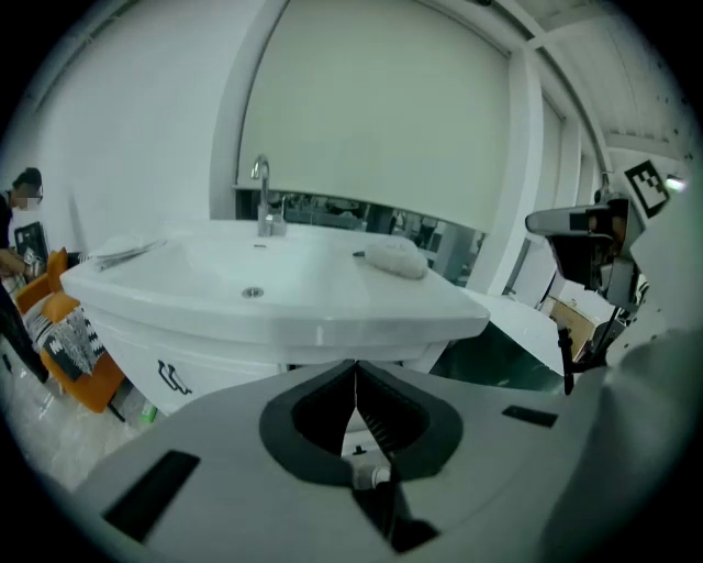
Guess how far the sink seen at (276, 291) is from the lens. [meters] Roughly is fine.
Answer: It's roughly 0.48 meters from the lens.
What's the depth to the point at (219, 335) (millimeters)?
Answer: It's 173 millimeters away.
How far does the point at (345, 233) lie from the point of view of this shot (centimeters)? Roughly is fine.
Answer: Roughly 63 centimeters.
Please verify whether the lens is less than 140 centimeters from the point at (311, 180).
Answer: Yes
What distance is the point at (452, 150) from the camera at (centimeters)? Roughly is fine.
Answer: Looks like 68 centimeters.
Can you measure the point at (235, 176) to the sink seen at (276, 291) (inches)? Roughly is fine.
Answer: I get 25 inches.
